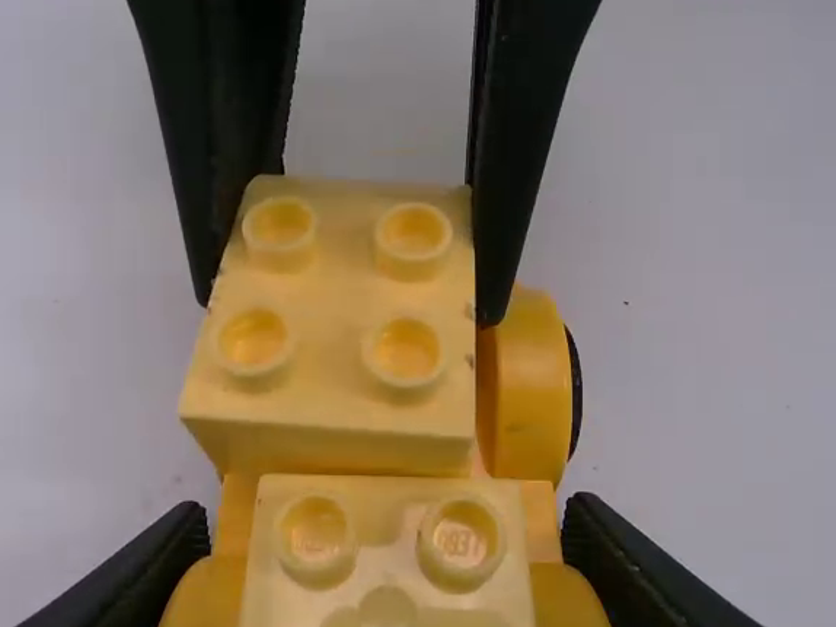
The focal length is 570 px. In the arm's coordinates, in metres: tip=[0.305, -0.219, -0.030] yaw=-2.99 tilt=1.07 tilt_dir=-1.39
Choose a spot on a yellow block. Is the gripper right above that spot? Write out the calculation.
Yellow block: at (392, 554)
Going straight down, the gripper lands at: (385, 531)
Gap right in the picture ≈ 0.002 m
Gap up in the picture ≈ -0.010 m
Picture right, in the arm's axes = (cos(yaw), sin(yaw)) = (cos(-2.99), sin(-2.99)) = (-0.989, -0.151)
Picture up, in the arm's axes = (-sin(yaw), cos(yaw)) = (0.151, -0.989)
Move = gap right * picture right + gap up * picture up = 0.002 * (-0.989, -0.151) + (-0.010) * (0.151, -0.989) = (-0.003, 0.010) m
Target = tip + move = (0.305, -0.219) + (-0.003, 0.010) = (0.302, -0.209) m
Distance to move = sqrt((-0.003)^2 + 0.010^2) = 0.010 m
Lined up (within 0.02 m)? 0.010 < 0.02, so yes
